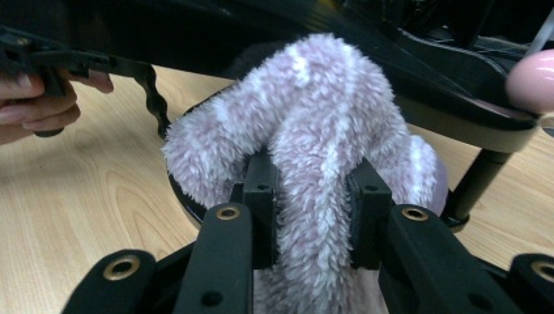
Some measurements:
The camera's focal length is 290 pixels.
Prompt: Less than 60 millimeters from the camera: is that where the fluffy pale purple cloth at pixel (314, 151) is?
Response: No

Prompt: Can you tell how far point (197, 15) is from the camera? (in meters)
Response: Depth: 0.114 meters.

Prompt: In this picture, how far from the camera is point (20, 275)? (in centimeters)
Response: It's roughly 21.7 centimeters from the lens.

